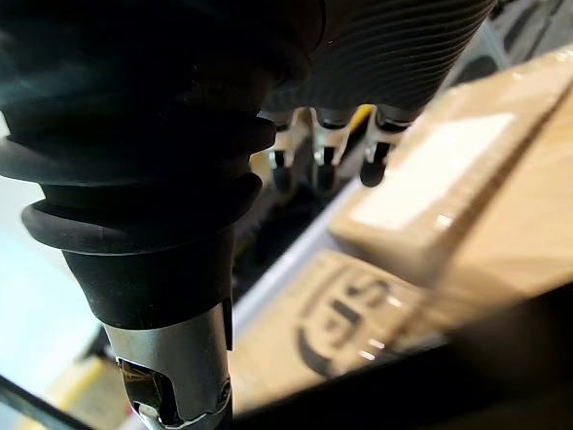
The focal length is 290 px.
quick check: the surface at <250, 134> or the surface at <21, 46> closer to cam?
the surface at <21, 46>
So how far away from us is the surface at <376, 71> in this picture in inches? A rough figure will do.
approximately 3 inches
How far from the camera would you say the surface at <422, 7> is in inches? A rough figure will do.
approximately 3 inches
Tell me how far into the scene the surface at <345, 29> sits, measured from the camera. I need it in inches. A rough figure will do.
approximately 3 inches
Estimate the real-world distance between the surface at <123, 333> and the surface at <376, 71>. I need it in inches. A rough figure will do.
approximately 4 inches
